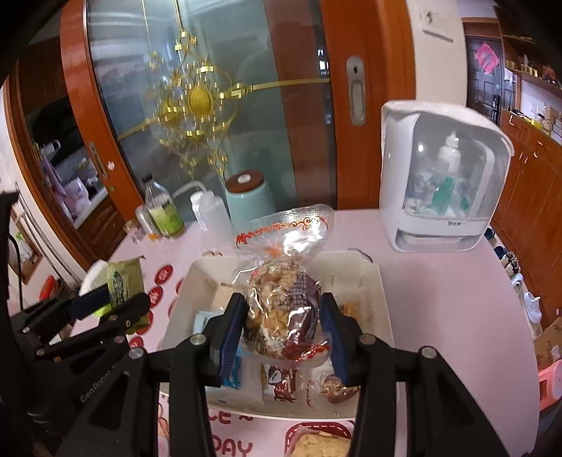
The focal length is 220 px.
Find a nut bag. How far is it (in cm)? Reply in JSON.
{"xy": [283, 335], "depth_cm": 10.1}
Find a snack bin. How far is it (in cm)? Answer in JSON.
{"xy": [346, 273], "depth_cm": 35.7}
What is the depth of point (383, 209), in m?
0.435
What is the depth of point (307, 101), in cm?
39.8
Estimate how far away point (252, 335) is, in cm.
10.7
